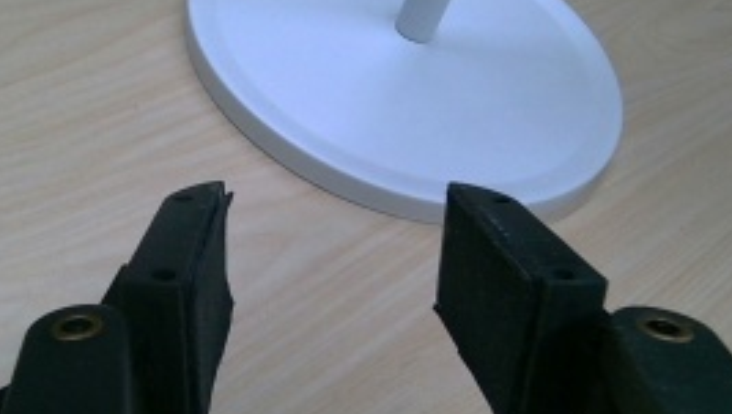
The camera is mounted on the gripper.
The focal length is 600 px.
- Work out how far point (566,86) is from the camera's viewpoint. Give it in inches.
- 11.7 in.
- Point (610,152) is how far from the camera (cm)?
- 27.4 cm.
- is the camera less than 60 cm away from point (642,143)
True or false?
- True.
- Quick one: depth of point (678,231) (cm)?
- 27.4 cm.
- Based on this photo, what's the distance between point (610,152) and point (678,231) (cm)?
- 4.5 cm.
